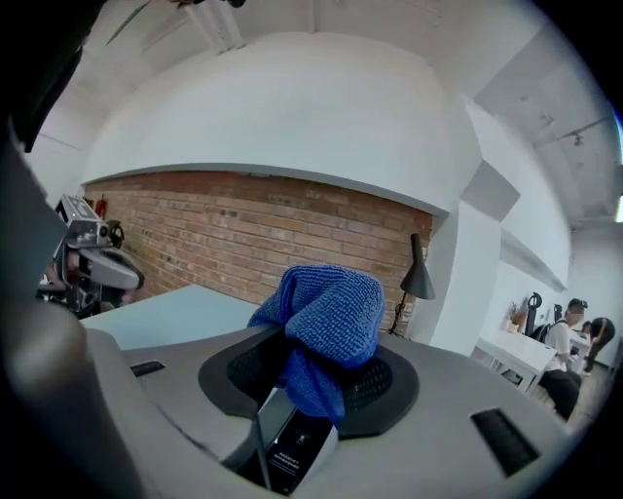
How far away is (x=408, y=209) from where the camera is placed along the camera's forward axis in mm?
691

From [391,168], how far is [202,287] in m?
1.15

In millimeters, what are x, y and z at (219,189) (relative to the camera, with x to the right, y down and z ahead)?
(-521, -335, 721)

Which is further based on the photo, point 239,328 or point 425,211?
point 425,211

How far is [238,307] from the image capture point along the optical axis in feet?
2.08

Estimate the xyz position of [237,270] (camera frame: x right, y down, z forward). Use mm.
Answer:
(-393, 114, 722)

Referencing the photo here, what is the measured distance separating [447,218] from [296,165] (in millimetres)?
770

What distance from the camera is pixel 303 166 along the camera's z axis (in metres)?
0.57

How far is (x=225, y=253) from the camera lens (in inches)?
28.48

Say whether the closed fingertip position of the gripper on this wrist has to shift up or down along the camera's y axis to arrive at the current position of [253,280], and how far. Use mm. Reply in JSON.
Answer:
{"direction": "down", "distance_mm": 109}

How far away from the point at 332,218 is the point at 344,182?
0.18m

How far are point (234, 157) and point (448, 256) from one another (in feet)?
3.62

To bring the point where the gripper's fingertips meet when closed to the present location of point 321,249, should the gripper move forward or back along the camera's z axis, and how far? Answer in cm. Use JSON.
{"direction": "forward", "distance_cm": 60.1}

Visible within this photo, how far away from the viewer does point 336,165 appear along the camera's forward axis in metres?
0.57

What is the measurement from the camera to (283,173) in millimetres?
638

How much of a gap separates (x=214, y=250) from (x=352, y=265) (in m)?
0.74

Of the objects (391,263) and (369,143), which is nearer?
(369,143)

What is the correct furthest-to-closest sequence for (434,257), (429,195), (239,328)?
1. (434,257)
2. (429,195)
3. (239,328)

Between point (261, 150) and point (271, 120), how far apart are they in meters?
0.18

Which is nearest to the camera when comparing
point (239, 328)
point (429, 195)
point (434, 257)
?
point (239, 328)

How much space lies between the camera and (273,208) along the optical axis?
0.71 m

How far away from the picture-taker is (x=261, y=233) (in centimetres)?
71.6

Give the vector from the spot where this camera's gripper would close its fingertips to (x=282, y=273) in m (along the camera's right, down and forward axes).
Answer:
(-0.136, 0.069, 0.608)

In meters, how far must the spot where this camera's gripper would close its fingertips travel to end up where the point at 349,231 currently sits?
0.64

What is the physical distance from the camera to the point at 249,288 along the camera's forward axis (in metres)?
0.72

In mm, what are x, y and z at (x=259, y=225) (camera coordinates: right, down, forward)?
(-264, -117, 716)

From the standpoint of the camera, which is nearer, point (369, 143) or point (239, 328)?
point (239, 328)
